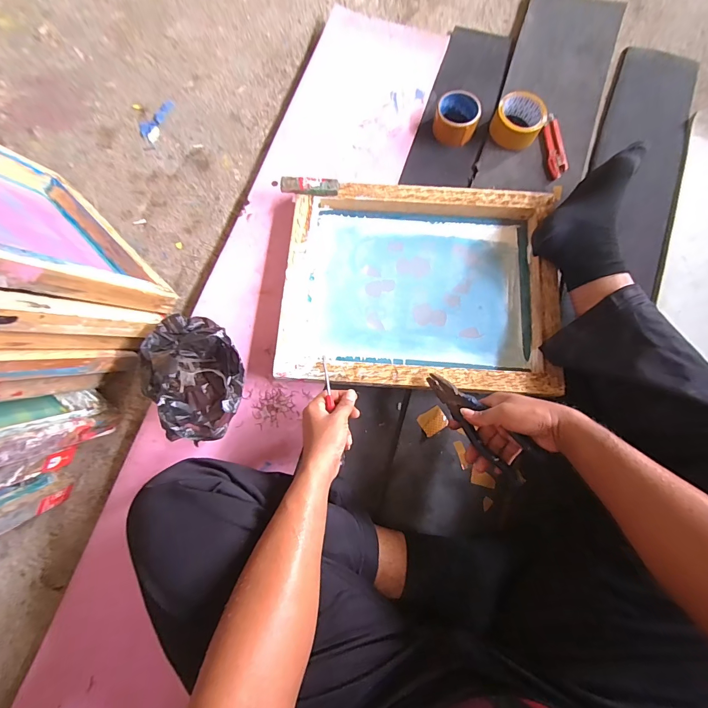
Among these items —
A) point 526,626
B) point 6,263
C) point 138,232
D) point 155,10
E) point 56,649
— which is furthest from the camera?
point 155,10

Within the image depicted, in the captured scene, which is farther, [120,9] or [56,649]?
[120,9]

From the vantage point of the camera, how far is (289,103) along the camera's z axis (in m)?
0.751

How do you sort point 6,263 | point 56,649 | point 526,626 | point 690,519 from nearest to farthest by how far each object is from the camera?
point 690,519
point 6,263
point 526,626
point 56,649

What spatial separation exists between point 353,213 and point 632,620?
709mm

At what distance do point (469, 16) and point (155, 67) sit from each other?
0.697m

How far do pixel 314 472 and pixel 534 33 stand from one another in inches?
38.86

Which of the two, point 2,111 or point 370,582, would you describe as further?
point 2,111

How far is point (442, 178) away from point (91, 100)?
753mm

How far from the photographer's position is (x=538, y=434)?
0.451 meters

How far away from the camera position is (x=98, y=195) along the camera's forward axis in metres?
0.712

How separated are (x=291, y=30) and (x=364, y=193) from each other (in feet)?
1.556

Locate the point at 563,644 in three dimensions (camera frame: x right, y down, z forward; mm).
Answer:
(254, 352, 434)

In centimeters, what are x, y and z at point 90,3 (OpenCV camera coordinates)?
(-59.5, -79.0, 80.9)

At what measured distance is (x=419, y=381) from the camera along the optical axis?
578 millimetres

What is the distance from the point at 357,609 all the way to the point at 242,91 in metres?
0.969

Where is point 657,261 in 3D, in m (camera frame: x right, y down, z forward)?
(0.553, -0.168, 0.654)

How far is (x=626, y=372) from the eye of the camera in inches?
19.30

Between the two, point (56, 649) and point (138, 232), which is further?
point (138, 232)

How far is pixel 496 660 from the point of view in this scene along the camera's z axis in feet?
1.376

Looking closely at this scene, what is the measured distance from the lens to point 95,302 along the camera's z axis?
519mm

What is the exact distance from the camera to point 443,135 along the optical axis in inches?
27.86

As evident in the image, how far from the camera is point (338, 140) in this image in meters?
0.723
